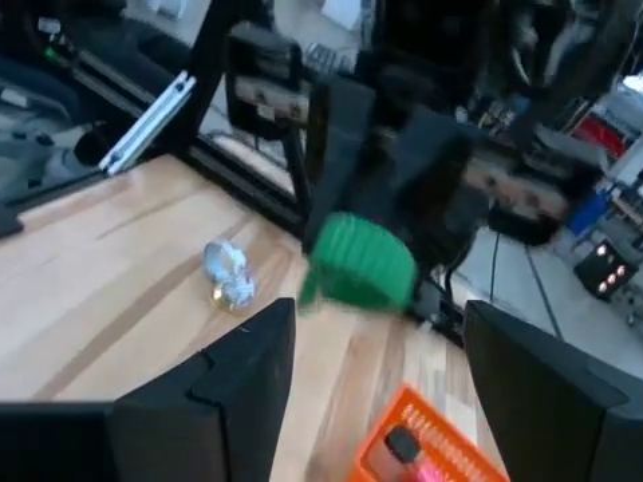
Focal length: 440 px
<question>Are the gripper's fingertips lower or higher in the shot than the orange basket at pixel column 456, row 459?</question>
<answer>higher</answer>
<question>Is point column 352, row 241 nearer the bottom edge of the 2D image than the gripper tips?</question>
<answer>no</answer>
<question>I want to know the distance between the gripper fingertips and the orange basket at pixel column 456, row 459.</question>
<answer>331 millimetres</answer>
